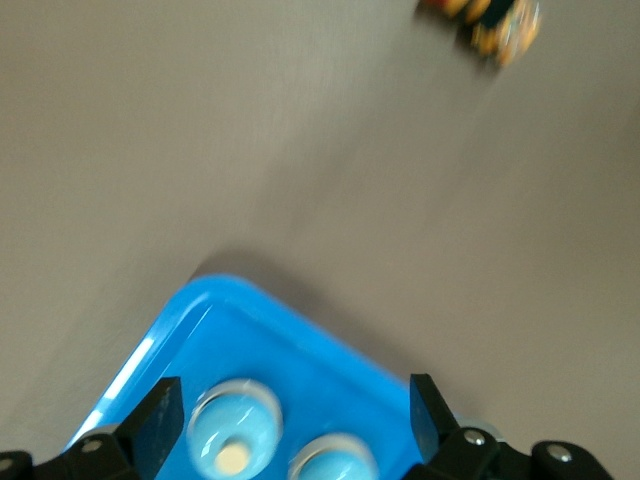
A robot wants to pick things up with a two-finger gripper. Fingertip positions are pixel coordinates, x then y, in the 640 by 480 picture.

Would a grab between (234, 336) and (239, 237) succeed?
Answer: Yes

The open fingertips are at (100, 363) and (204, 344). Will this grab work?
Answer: Yes

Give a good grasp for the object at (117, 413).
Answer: [[252, 331], [253, 258]]

